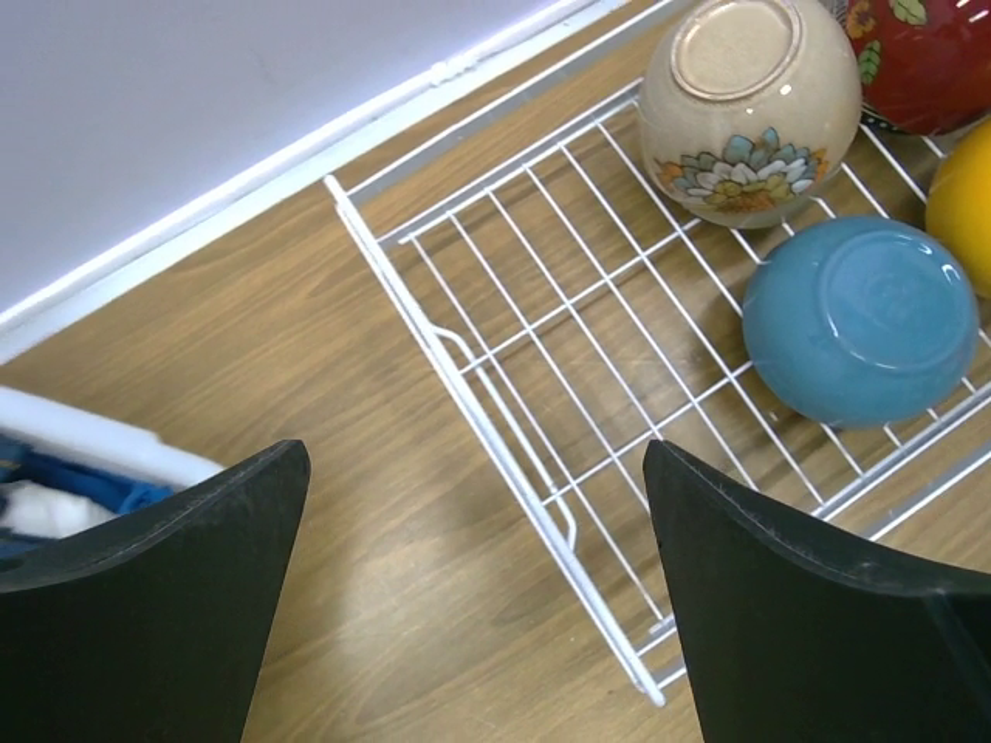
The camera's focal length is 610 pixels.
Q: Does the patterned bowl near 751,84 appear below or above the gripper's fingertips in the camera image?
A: Above
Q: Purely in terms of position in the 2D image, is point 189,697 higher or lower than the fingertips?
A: Lower
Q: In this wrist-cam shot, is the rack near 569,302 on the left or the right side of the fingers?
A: Right
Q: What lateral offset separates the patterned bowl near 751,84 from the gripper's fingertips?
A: Right by 12.4 centimeters
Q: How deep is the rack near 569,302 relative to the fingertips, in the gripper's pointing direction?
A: 18.4 centimeters
